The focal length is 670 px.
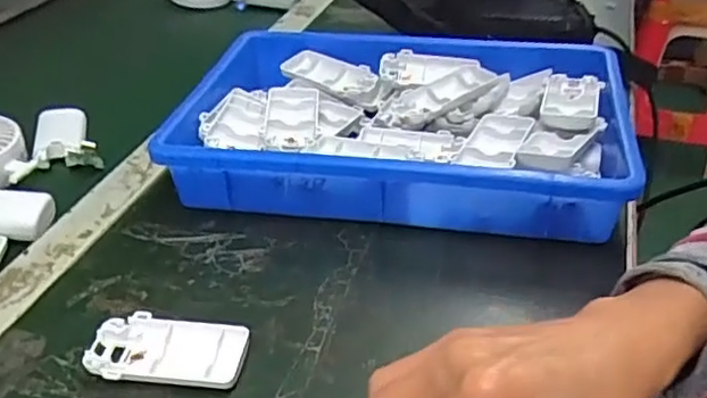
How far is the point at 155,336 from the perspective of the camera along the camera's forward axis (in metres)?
0.426

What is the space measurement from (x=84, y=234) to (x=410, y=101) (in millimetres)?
302

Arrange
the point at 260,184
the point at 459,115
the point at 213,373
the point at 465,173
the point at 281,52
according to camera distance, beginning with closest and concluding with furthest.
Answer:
the point at 213,373 → the point at 465,173 → the point at 260,184 → the point at 459,115 → the point at 281,52

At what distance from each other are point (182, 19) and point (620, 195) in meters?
0.793

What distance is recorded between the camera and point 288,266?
19.62 inches

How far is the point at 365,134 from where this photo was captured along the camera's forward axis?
0.598 metres

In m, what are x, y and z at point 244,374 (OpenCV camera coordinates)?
(-0.066, 0.107, 0.404)

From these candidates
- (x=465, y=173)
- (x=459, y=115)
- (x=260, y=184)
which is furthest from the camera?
(x=459, y=115)

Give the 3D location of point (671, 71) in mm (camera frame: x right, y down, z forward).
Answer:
(1031, -413, 2175)

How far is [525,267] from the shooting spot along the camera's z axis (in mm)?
485

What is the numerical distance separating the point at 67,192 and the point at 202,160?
0.210m

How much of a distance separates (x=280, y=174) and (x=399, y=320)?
0.482 ft

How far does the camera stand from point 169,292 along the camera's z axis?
479 mm

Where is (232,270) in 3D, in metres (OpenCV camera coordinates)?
(-0.090, 0.053, 0.498)

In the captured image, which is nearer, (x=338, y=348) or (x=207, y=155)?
(x=338, y=348)

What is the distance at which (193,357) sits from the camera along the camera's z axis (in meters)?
0.409

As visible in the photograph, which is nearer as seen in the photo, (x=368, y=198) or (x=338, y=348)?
(x=338, y=348)

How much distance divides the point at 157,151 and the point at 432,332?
0.254m

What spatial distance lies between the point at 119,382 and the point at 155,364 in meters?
0.023

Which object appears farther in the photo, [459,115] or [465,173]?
[459,115]

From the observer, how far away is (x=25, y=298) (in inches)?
18.60

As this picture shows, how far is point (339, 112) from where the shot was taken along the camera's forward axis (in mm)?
638

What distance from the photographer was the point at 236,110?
2.016ft
